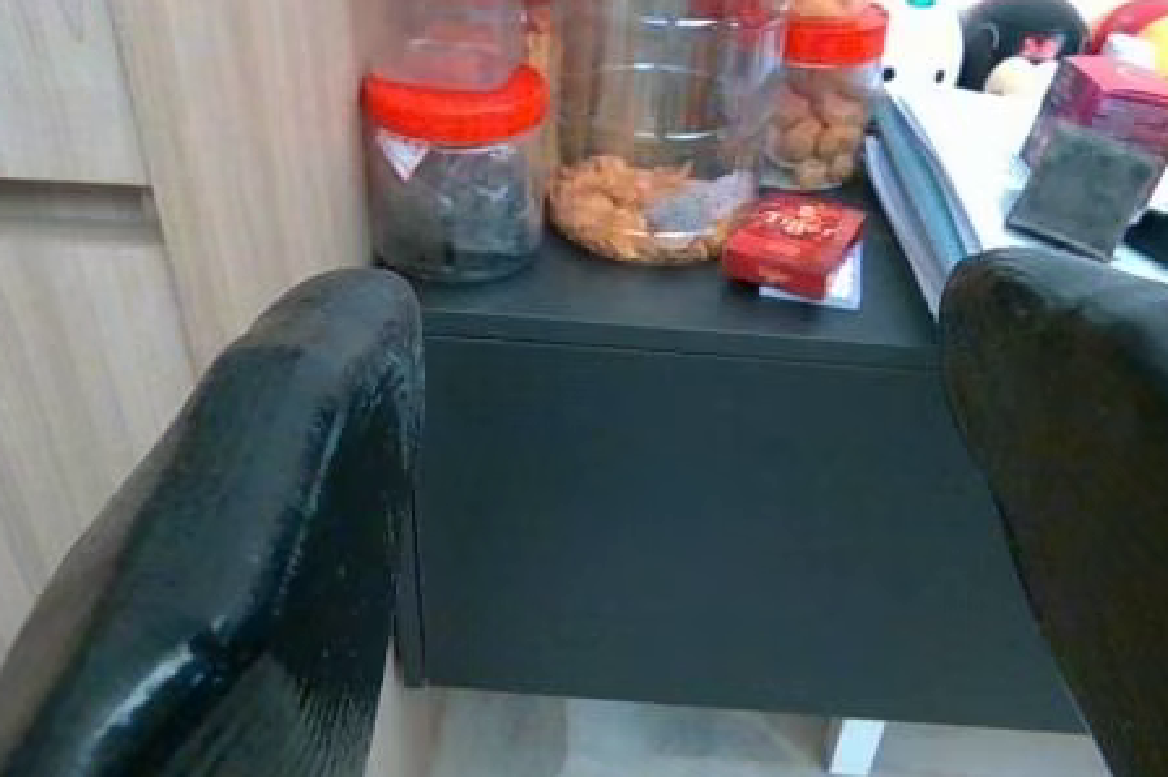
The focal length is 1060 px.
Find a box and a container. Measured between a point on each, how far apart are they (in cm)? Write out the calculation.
Box: pixel (791, 241), depth ~ 61.1 cm
Container: pixel (454, 157), depth ~ 55.8 cm
Offset across the image ~ 19.1 cm
Depth offset = 61.1 - 55.8 = 5.3 cm
Distance = sqrt(offset across the image**2 + depth offset**2) = sqrt(19.1**2 + 5.3**2) = 19.8 cm
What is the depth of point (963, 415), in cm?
9.9
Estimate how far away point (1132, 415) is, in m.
0.07
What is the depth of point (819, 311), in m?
0.60
